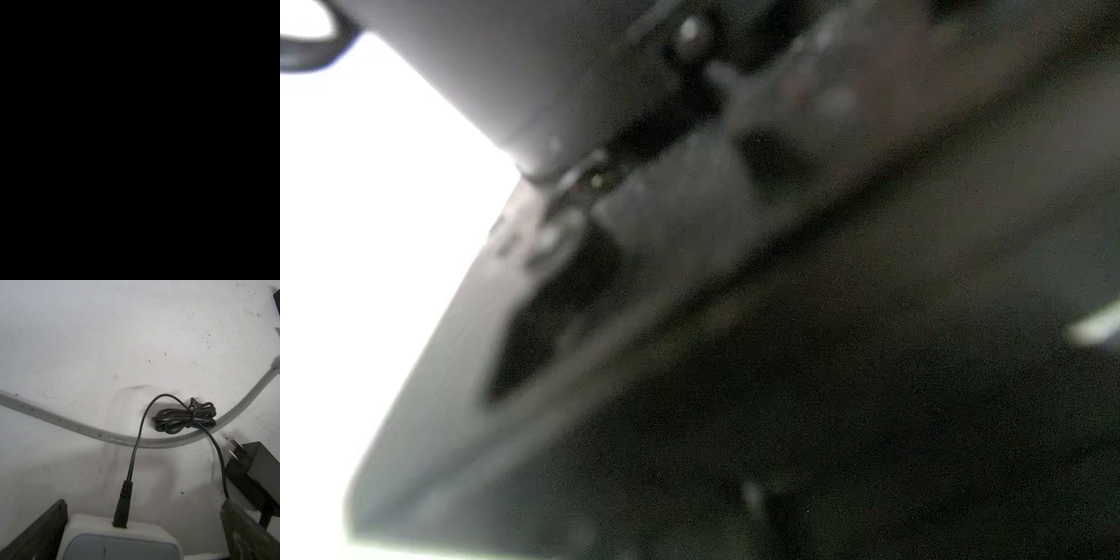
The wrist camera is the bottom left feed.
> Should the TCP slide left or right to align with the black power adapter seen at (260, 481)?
right
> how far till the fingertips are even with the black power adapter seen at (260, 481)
3 cm
